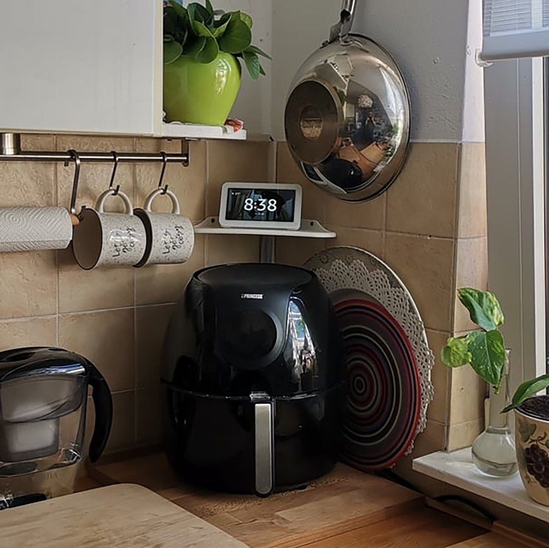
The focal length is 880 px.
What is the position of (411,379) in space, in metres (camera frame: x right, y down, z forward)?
(0.23, 0.18, 1.51)

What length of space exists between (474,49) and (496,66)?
0.05 m

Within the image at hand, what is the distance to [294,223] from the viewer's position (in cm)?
167

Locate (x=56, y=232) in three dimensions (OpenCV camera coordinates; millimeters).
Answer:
(-346, -66, 1400)

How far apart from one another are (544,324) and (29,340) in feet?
2.83

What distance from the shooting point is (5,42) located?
3.84 feet

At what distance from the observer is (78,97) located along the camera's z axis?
1.24 meters

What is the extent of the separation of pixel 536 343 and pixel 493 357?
14 cm

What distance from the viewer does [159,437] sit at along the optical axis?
170 cm

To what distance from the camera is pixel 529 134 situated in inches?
54.1

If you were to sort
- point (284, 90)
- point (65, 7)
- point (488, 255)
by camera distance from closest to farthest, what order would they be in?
1. point (65, 7)
2. point (488, 255)
3. point (284, 90)

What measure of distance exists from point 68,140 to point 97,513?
0.63 metres

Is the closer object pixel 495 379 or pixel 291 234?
pixel 495 379

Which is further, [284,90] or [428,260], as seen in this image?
[284,90]

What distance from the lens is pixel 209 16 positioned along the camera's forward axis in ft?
4.91

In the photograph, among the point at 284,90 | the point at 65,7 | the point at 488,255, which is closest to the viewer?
the point at 65,7

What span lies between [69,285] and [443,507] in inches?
29.3

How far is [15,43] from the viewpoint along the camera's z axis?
3.87 feet

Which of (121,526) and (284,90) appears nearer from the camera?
(121,526)

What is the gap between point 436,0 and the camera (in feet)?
4.71

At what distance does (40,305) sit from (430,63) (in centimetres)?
77

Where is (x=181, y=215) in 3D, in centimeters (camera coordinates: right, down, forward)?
(-17, -11, 159)

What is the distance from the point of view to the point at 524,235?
140 cm
